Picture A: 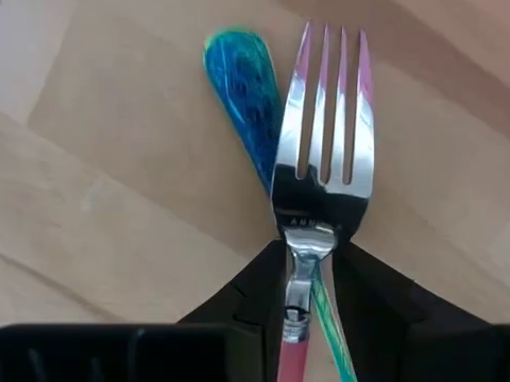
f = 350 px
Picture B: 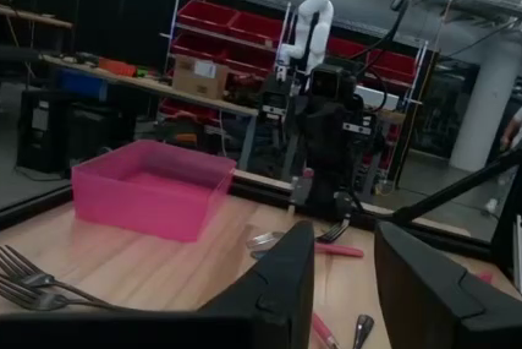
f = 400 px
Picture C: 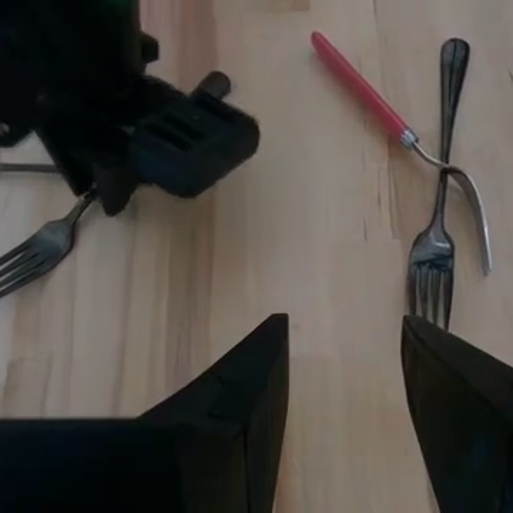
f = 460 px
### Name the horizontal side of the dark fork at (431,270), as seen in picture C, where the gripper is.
left

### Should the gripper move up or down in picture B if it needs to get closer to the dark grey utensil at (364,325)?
down

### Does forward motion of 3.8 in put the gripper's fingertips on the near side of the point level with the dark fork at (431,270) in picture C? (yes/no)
yes

